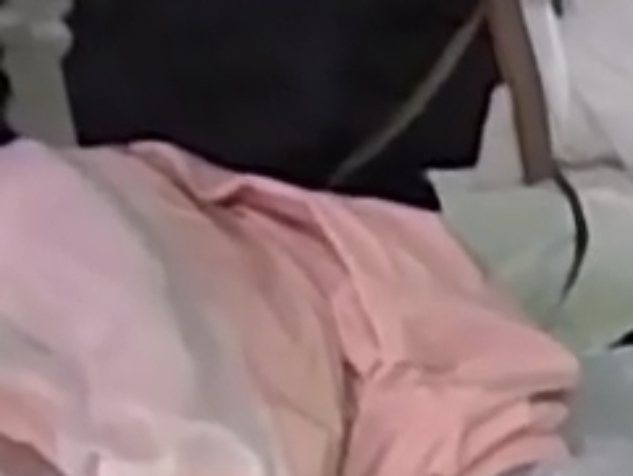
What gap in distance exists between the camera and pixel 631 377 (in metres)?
0.869

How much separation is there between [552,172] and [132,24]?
0.286 metres

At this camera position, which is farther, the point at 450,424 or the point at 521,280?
the point at 521,280

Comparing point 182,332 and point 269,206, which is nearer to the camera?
point 182,332

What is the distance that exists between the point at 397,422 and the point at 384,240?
9.2cm

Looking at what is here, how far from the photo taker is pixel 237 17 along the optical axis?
1.058 m

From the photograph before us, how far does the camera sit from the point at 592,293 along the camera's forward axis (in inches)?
40.93

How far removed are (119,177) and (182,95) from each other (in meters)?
0.215

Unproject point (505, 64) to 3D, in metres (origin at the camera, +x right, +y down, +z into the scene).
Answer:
(0.114, -0.104, 0.999)

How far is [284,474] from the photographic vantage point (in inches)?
28.34

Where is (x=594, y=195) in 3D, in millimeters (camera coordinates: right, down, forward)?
(178, -27, 1057)

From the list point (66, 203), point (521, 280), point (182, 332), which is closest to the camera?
point (182, 332)

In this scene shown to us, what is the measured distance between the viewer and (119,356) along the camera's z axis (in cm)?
75.8

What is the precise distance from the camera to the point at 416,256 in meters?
0.818

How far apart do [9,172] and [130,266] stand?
0.436ft

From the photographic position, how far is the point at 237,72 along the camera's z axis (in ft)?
3.482

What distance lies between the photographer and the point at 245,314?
0.779m

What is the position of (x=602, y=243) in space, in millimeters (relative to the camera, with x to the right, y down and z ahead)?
(181, 3, 1040)

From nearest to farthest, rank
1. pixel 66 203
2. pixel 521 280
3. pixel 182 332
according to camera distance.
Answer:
pixel 182 332 < pixel 66 203 < pixel 521 280

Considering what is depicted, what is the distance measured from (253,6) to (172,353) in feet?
1.215

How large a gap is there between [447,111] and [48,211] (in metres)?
0.268

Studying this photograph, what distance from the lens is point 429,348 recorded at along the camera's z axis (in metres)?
0.792
